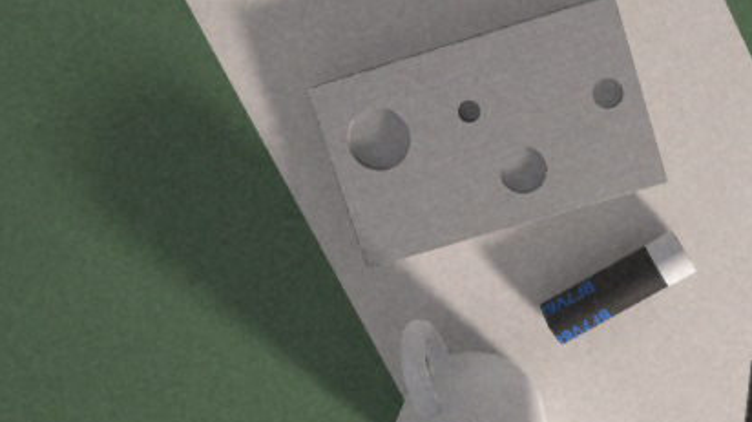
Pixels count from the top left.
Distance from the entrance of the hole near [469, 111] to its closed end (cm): 1.1
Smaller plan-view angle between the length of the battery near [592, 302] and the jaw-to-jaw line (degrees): 31
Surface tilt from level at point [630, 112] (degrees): 1
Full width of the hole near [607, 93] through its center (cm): 1.3
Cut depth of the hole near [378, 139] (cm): 0.7
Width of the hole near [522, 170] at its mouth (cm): 2.1
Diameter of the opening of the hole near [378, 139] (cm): 2.8
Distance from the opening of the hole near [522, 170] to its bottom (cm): 0.5
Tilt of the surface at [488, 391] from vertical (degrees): 2
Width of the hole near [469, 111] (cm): 1.0
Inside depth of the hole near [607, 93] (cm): 0.5
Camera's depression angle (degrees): 73
